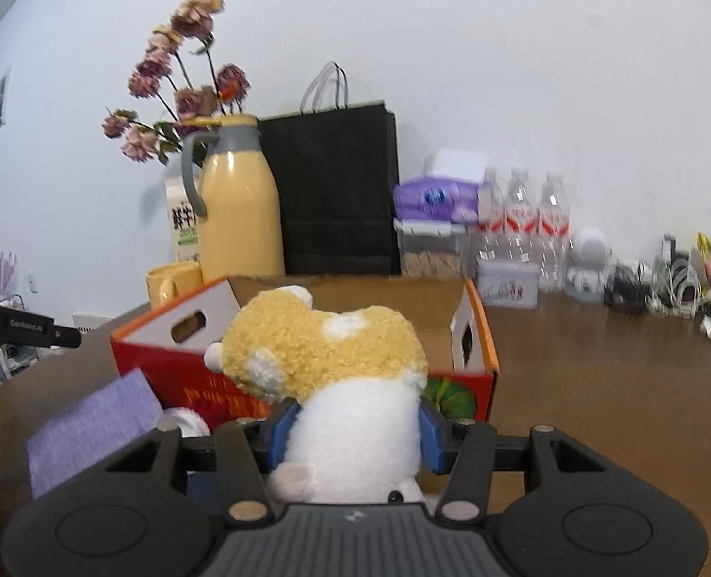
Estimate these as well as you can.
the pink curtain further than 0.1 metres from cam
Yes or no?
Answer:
I can't answer that: there isn't a pink curtain in the photo.
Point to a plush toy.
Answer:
column 326, row 353
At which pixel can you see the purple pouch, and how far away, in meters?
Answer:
column 88, row 431, 0.201 metres
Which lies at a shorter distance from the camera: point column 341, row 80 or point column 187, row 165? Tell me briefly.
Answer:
Looks like point column 187, row 165.
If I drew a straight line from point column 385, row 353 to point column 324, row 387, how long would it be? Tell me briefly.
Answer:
I'd say 0.027 metres.
